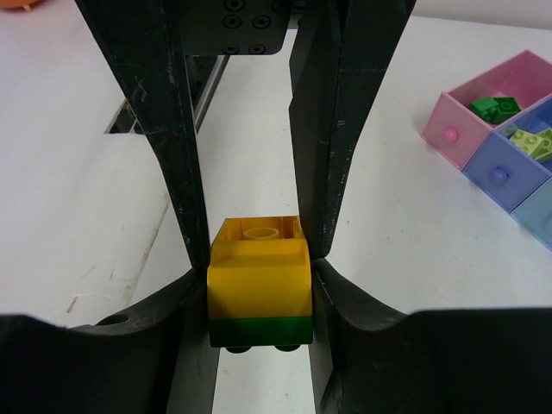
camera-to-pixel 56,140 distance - 0.471m.
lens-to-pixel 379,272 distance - 0.368m.
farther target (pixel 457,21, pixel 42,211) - Pixel 457,21.
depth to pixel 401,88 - 0.521m.
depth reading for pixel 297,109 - 0.117m.
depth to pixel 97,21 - 0.068m.
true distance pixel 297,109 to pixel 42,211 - 0.415m.
